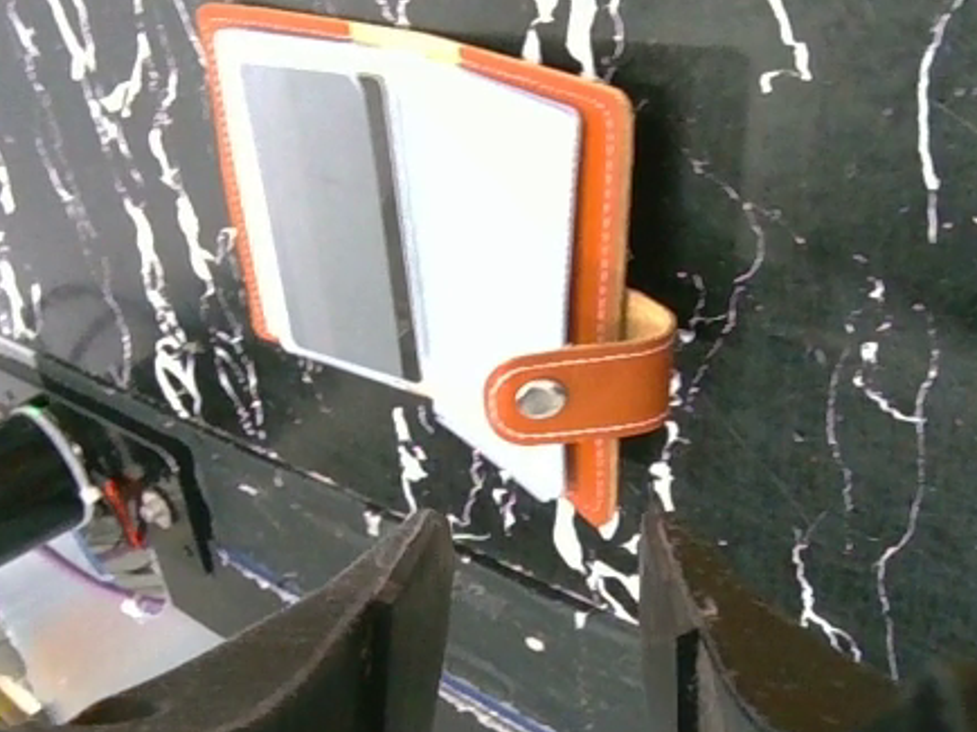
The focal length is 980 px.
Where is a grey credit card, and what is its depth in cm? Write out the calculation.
Location: (318, 111)
Edges: (310, 71), (356, 365)
Apparent size = sqrt((356 - 310)**2 + (365 - 71)**2) = 298 px
Actual size ~ 8.3 cm
Distance from the camera = focal length * actual size / apparent size = 980 * 8.3 / 298 = 27.3 cm
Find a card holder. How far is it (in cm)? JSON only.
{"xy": [424, 158], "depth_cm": 23.5}
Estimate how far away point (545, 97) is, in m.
0.197
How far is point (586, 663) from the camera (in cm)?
31.0
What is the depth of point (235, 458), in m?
0.394
